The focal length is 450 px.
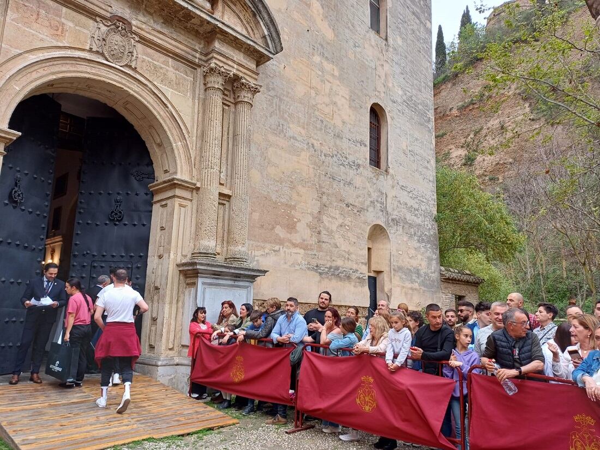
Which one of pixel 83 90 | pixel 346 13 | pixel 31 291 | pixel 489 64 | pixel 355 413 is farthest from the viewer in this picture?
pixel 346 13

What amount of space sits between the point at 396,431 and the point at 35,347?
5726mm

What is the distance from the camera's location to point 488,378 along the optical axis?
4664 millimetres

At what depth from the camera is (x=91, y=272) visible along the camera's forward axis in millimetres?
9125

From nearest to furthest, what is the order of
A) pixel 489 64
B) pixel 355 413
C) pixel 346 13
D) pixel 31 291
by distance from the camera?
pixel 355 413 < pixel 31 291 < pixel 489 64 < pixel 346 13

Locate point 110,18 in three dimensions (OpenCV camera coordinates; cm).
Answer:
(-351, -383, 830)

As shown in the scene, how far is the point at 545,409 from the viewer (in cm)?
420

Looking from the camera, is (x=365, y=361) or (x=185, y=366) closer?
(x=365, y=361)

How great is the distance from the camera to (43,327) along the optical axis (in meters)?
7.25

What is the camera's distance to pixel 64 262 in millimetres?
13062

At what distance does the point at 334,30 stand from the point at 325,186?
5289 mm

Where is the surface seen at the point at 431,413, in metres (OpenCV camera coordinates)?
(1.45, 2.07, 4.93)

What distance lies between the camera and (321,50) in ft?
45.0

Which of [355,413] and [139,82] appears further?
[139,82]

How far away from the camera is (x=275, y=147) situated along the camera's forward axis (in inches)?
463

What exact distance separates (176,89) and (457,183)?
46.5 feet

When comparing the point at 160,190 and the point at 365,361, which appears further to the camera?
the point at 160,190

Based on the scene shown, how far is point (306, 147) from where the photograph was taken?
41.5 feet

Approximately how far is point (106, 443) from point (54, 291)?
3129 millimetres

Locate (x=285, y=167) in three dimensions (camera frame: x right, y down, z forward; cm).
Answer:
(-40, -152, 1190)

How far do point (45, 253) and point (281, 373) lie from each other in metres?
10.9

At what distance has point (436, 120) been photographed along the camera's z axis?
53.9 m

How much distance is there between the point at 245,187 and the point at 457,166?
137 ft
